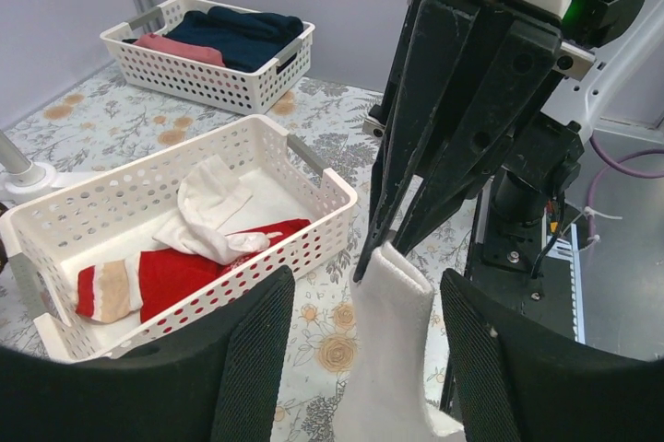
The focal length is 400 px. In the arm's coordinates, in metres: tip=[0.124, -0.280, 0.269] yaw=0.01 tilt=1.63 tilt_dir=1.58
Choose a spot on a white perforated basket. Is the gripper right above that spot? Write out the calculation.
White perforated basket: at (86, 226)
Going straight down, the gripper lands at: (365, 320)
Offset right in the image ≈ -0.312 m
Offset up in the image ≈ 0.214 m
Image right, in the arm's axes = (cos(yaw), sin(yaw)) = (cos(0.01), sin(0.01)) = (1.000, 0.010)
Image up, in the arm's axes = (-sin(yaw), cos(yaw)) = (-0.010, 1.000)
Move = offset right × image right + offset up × image up = -0.312 × (1.000, 0.010) + 0.214 × (-0.010, 1.000) = (-0.314, 0.211) m
Goal = tip + move = (0.124, -0.280) + (-0.314, 0.211) = (-0.190, -0.069) m
Distance to move = √((-0.314)² + 0.211²) = 0.378 m
Lined up (within 0.02 m)? 0.378 ≥ 0.02, so no
